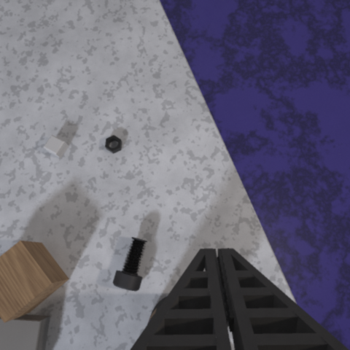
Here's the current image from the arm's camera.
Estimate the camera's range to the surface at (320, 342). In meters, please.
approximately 0.06 meters
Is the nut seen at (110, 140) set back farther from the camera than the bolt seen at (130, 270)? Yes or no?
yes
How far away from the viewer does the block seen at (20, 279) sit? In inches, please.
approximately 13 inches
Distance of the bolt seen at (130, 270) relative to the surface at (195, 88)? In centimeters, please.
approximately 25 centimeters
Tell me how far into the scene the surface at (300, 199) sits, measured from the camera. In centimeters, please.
approximately 117 centimeters
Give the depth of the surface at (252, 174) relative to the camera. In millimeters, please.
approximately 1197 millimeters
